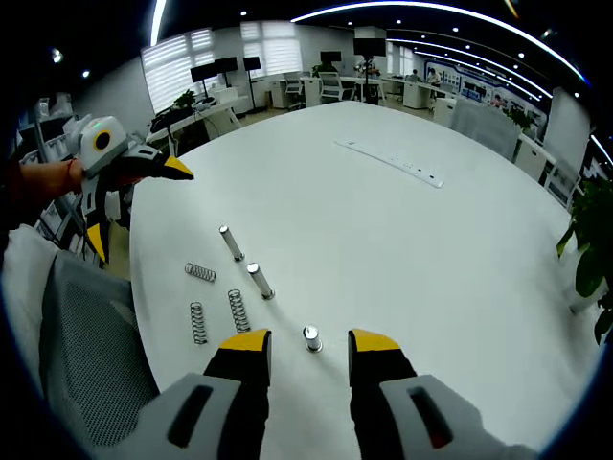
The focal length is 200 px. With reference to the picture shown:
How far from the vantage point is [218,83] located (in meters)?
3.184

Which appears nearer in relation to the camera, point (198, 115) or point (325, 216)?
point (325, 216)

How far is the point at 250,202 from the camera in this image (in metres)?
0.354

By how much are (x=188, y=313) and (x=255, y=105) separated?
17.109 ft

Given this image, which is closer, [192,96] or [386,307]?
[386,307]

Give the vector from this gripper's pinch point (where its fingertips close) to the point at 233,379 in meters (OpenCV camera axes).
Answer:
(-0.034, -0.006, -0.065)

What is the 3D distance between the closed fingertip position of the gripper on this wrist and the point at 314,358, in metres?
0.078

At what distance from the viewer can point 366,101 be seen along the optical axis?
3.168 metres

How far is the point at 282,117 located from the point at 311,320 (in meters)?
0.848

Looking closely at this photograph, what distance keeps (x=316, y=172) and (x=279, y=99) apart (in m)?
4.702

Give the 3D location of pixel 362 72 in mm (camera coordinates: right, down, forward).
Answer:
(1064, -3383, 3006)

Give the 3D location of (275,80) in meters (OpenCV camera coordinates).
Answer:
(-0.883, -3.947, 3.875)

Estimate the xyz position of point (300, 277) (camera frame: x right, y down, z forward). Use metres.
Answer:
(-0.013, 0.049, 0.243)

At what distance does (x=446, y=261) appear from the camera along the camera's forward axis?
23.6 centimetres

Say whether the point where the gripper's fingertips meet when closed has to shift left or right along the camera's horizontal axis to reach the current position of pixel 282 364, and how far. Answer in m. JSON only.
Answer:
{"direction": "left", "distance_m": 0.033}

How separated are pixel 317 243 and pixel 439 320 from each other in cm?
18.8

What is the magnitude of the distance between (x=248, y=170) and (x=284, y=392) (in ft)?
1.448

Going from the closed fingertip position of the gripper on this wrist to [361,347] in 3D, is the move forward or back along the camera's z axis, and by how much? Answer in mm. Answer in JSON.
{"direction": "back", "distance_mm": 41}

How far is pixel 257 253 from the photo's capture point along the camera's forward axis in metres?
0.273

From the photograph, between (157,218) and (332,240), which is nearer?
(332,240)

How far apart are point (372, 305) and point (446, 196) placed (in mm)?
283

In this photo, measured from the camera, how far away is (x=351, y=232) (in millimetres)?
286

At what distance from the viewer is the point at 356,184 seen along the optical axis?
1.204 feet

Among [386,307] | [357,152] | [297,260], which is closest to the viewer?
[386,307]

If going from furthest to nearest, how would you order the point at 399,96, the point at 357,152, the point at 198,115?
the point at 399,96, the point at 198,115, the point at 357,152

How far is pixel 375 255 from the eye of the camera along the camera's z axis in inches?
10.08

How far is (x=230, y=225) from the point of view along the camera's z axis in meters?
0.316
